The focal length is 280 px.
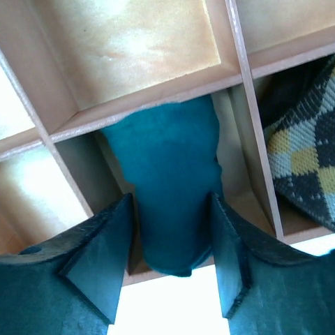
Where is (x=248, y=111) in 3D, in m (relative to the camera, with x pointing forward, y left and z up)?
(0.108, -0.033, 0.023)

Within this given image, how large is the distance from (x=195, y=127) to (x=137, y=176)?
0.04 m

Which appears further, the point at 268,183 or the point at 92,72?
the point at 92,72

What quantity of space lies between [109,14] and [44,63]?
0.127 feet

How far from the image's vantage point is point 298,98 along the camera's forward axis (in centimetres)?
12.8

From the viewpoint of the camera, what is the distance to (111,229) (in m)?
0.11

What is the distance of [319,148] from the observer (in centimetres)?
11.3

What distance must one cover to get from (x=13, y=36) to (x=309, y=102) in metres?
0.12

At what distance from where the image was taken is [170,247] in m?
0.14

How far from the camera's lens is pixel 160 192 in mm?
131

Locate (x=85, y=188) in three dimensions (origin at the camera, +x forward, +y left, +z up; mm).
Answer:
(131, 38, -10)

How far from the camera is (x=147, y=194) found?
0.13m

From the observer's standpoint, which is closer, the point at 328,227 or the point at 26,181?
the point at 328,227

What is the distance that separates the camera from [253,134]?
0.12m

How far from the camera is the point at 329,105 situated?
0.353 feet

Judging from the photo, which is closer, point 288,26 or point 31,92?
point 31,92

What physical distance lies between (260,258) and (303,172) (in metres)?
0.07
